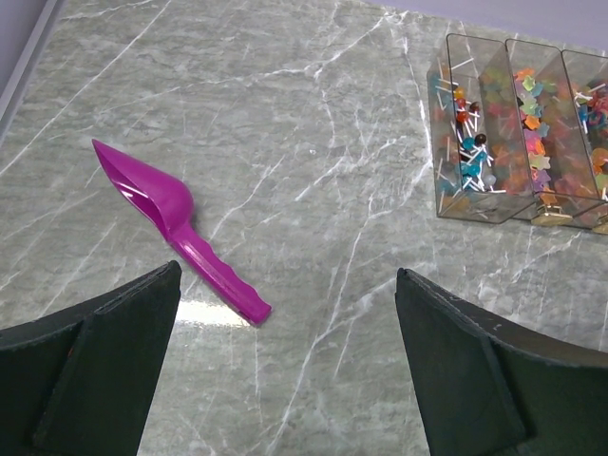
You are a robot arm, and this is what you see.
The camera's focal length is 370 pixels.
In this image, is the magenta plastic scoop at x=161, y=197 less than 0.35 meters from the tips of the fingers?

Yes.

